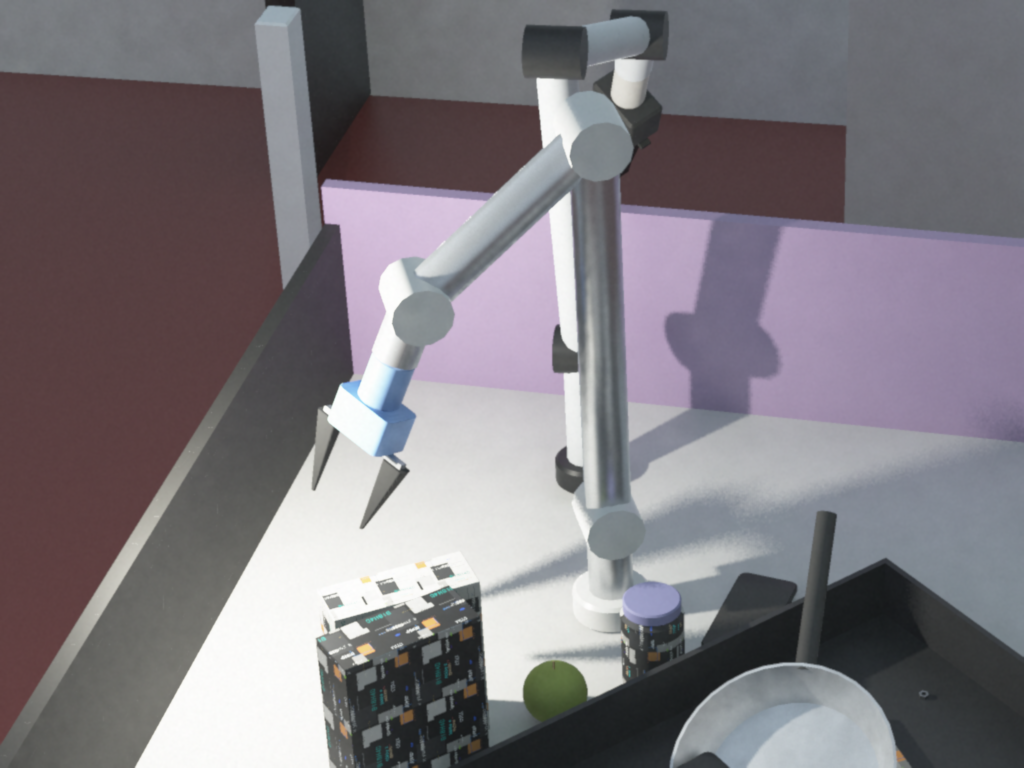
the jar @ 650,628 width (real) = 0.07m
